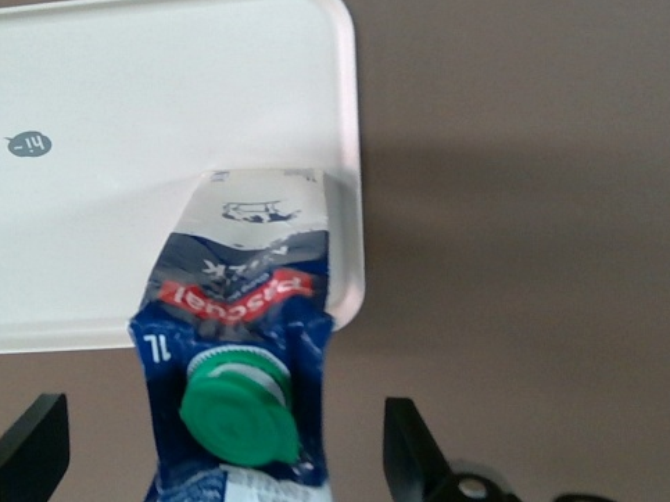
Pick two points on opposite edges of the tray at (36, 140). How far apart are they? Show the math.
True size ≈ 22.4 cm
Edges: (88, 0), (121, 345)
Apparent size = √((121 − 88)² + (345 − 0)²) = 347 px
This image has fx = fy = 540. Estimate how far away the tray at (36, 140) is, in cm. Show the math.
Distance from the camera = focal length × true size ÷ apparent size = 540 × 22.4 ÷ 347 = 34.9 cm
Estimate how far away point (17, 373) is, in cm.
39.2
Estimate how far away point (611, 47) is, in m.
0.303
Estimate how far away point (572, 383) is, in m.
0.373
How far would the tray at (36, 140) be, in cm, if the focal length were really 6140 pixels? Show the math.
Distance from the camera = focal length × true size ÷ apparent size = 6140 × 22.4 ÷ 347 = 396.4 cm
